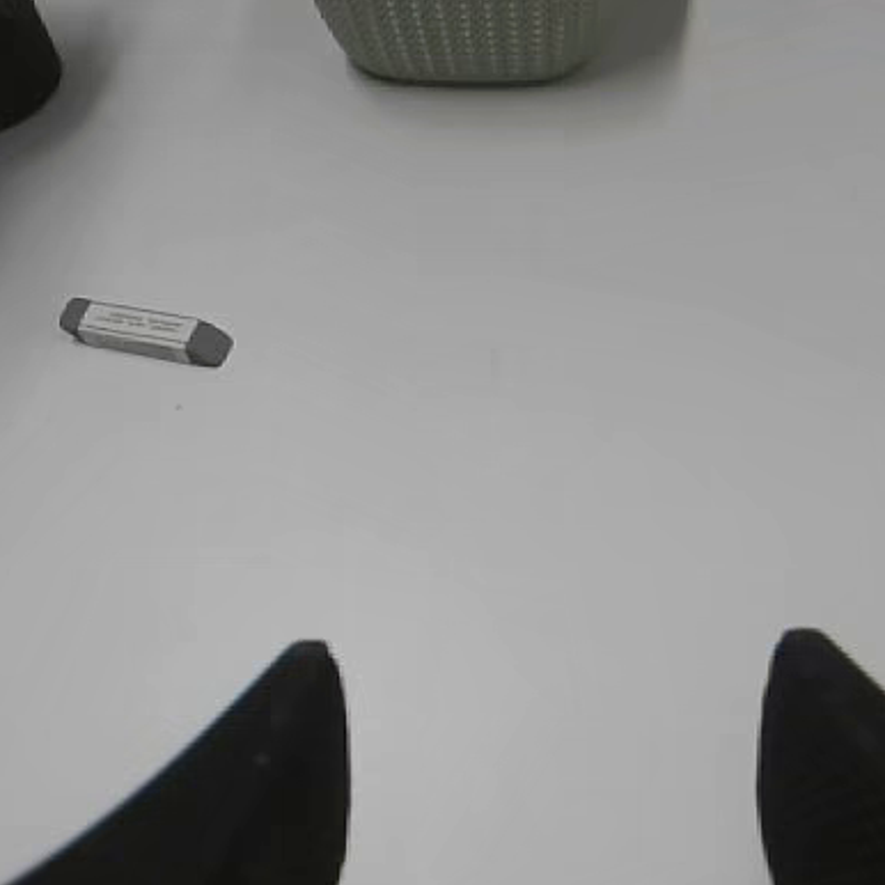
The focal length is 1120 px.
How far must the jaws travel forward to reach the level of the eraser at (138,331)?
~332 mm
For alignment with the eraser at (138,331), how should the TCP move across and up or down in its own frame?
left by 157 mm, then down by 53 mm
